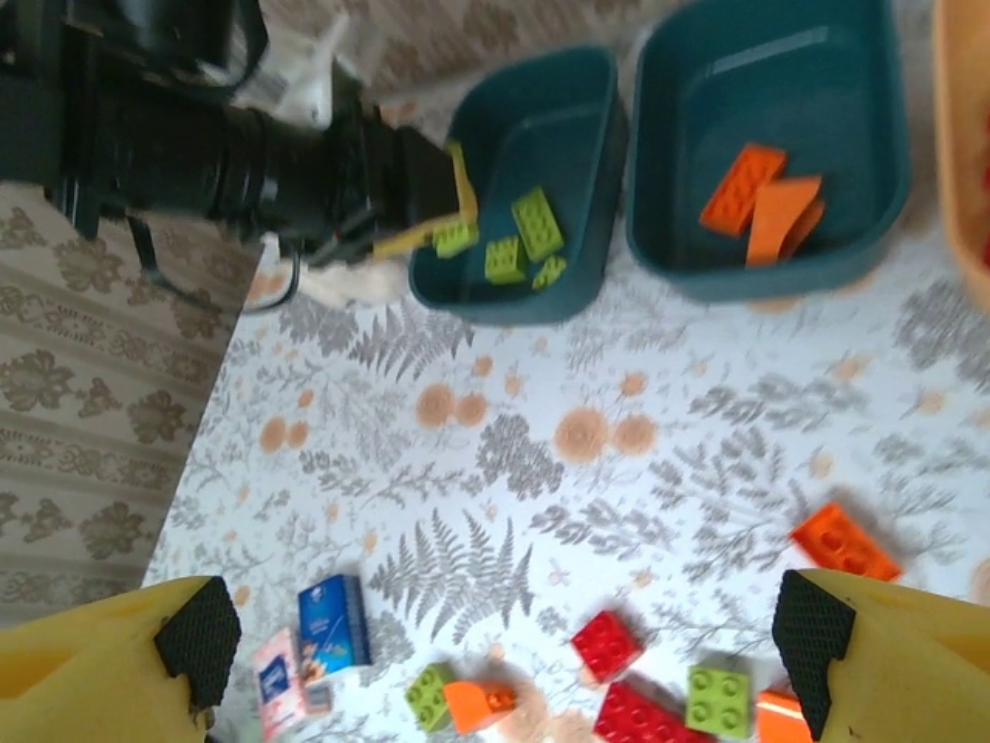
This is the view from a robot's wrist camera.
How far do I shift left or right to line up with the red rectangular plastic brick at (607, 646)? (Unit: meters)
0.067 m right
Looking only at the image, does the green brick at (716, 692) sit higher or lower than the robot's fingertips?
lower
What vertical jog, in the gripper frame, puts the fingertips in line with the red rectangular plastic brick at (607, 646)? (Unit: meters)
0.239 m down
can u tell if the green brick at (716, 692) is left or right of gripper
right
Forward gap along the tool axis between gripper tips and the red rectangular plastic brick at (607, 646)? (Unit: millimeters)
195 mm
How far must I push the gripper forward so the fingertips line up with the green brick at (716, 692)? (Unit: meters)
0.155 m
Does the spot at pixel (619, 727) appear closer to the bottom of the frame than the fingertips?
yes
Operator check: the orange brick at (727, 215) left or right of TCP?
right
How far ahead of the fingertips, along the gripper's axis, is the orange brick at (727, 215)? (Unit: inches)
14.5 in
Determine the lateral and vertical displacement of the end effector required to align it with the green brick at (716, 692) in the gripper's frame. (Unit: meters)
0.121 m right; 0.230 m down
